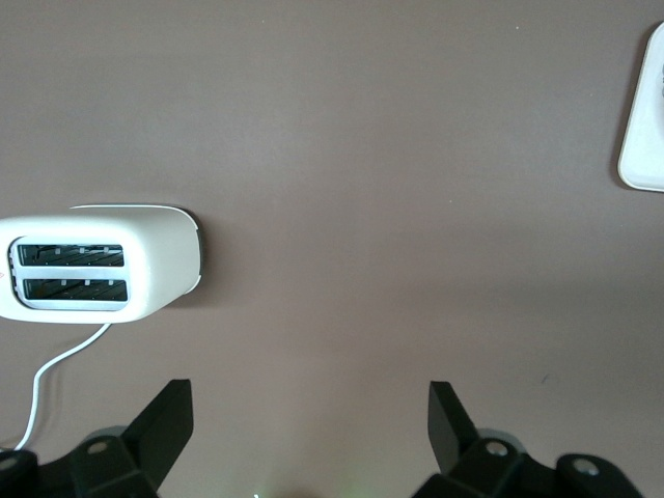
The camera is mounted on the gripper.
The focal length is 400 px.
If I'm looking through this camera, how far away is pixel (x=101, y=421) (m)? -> 0.679 m
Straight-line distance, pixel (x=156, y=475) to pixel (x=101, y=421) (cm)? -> 69.3 cm
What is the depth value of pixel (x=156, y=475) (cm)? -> 12.0 cm
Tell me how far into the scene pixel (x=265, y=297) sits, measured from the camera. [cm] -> 62.3 cm
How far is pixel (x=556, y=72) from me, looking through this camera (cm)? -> 54.1 cm
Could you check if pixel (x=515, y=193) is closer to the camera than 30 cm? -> no
